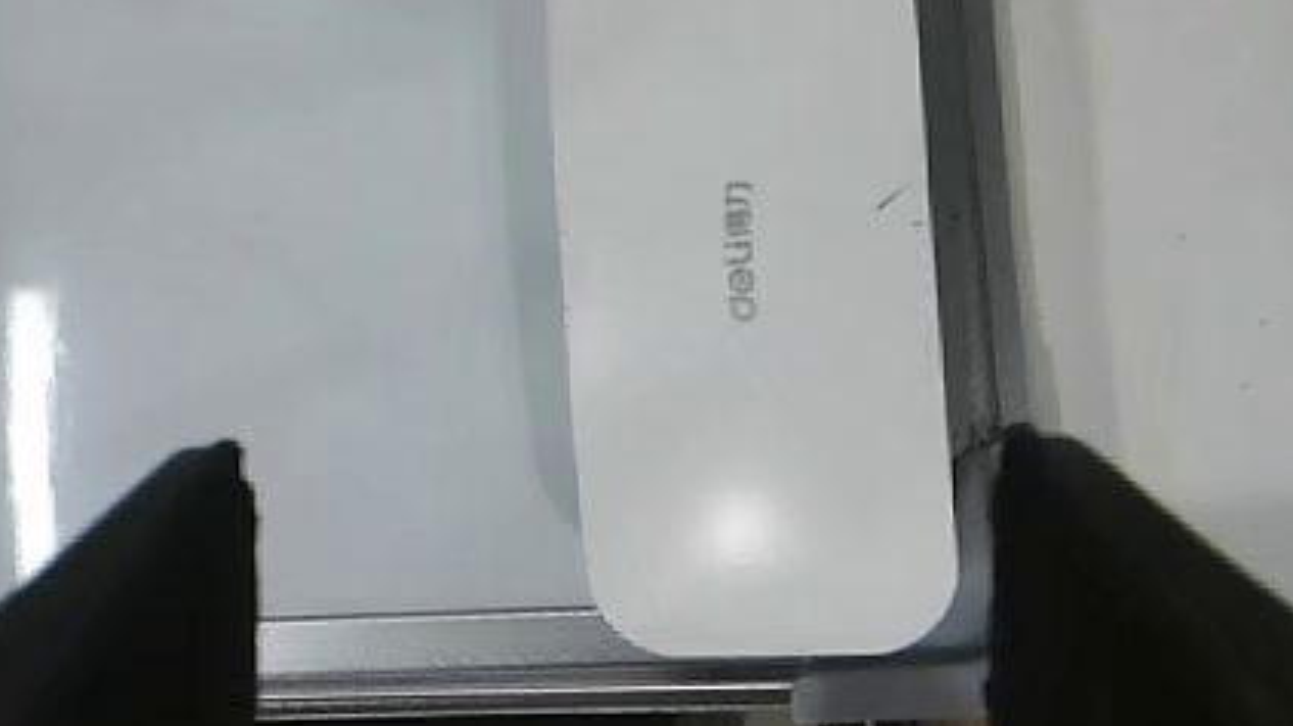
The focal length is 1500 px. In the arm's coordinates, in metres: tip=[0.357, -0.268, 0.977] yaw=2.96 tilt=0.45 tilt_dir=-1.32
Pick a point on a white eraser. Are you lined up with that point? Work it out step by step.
White eraser: at (752, 307)
Where the gripper would land: (753, 357)
Gap right in the picture ≈ 0.001 m
Gap up in the picture ≈ 0.008 m
Picture right, in the arm's axes = (cos(yaw), sin(yaw)) = (cos(2.96), sin(2.96)) = (-0.984, 0.181)
Picture up, in the arm's axes = (-sin(yaw), cos(yaw)) = (-0.181, -0.984)
Move = gap right × picture right + gap up × picture up = 0.001 × (-0.984, 0.181) + 0.008 × (-0.181, -0.984) = (-0.002, -0.008) m
New position = tip + move = (0.357, -0.268) + (-0.002, -0.008) = (0.355, -0.276) m
Distance to move = √((-0.002)² + (-0.008)²) = 0.008 m
Lined up (within 0.02 m)? 0.008 < 0.02, so yes
